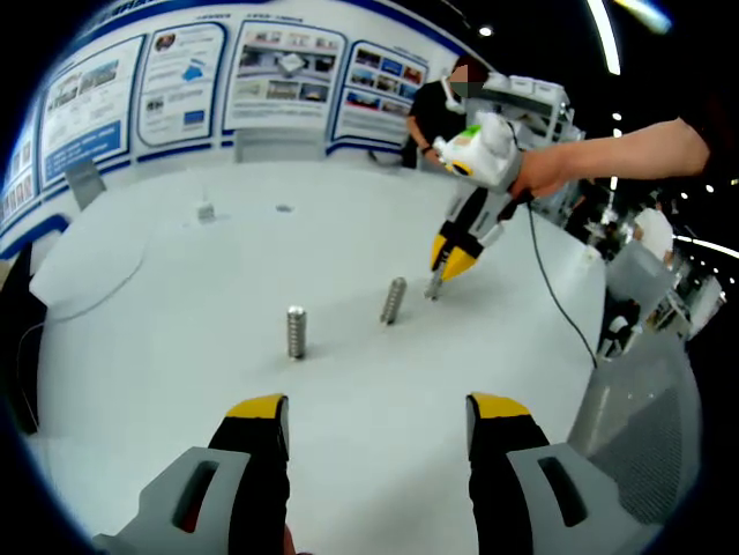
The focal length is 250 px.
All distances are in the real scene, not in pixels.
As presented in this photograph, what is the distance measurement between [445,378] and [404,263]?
209 mm

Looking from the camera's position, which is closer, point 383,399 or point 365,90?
point 383,399

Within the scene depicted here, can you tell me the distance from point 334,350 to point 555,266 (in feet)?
2.240

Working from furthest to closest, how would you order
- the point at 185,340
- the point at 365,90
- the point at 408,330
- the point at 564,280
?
1. the point at 365,90
2. the point at 564,280
3. the point at 408,330
4. the point at 185,340

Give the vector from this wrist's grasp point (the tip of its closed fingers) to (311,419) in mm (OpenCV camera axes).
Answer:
(-52, 48, 50)

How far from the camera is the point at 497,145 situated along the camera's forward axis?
188mm

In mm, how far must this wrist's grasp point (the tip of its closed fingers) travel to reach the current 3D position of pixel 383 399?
89

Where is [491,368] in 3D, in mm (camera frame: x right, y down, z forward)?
(132, 96, 242)

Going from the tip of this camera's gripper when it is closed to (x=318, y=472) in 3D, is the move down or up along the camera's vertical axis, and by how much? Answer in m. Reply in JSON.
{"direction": "down", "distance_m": 0.075}

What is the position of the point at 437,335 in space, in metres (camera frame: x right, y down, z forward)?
(0.073, 0.061, 0.270)

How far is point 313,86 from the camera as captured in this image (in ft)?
5.080

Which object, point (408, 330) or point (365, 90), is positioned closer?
point (408, 330)

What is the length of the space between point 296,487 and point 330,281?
0.786ft

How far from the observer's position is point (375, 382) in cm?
20.7

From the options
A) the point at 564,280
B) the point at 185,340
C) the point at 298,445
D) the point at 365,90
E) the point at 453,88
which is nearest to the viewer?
the point at 298,445

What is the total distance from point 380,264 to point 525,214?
1182 millimetres

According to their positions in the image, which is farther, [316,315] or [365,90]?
[365,90]

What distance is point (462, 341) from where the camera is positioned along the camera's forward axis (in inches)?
10.57

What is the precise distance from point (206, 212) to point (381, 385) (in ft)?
1.315

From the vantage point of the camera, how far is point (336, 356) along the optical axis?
0.726ft

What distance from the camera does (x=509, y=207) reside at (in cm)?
23.7

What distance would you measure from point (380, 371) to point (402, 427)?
58mm

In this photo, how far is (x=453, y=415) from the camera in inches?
7.46

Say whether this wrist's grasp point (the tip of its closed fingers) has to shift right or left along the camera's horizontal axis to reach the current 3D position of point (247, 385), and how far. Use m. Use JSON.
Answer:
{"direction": "left", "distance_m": 0.109}

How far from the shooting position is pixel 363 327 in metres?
0.258

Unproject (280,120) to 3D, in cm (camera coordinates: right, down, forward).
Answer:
(-78.4, -135.7, 162.1)

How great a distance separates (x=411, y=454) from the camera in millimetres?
155
